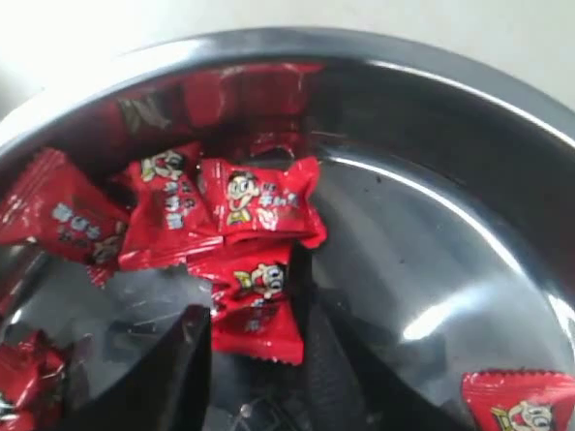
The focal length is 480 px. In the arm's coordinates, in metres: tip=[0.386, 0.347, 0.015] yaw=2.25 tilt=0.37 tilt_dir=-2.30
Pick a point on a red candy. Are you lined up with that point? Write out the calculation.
Red candy: at (256, 202)
Spot straight below the gripper: (264, 324)
Error right in the picture ~ -0.002 m
Error up in the picture ~ 0.034 m
Picture right, in the arm's axes = (cos(yaw), sin(yaw)) = (cos(2.25), sin(2.25)) = (-0.628, 0.778)
Picture up, in the arm's axes = (-sin(yaw), cos(yaw)) = (-0.778, -0.628)
Move = error right * picture right + error up * picture up = -0.002 * (-0.628, 0.778) + 0.034 * (-0.778, -0.628) = (-0.025, -0.023) m
New position = tip + move = (0.386, 0.347) + (-0.025, -0.023) = (0.361, 0.324) m
Length of the move = sqrt((-0.025)**2 + (-0.023)**2) = 0.034 m
Lined up (within 0.02 m)? 0.034 >= 0.02, so no
